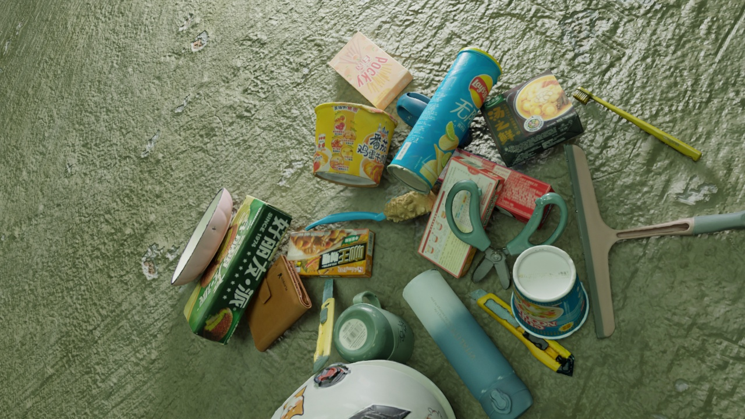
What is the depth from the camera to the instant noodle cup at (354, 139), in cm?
86.5
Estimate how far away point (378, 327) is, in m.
0.715
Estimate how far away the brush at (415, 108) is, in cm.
84.4
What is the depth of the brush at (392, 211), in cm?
84.7
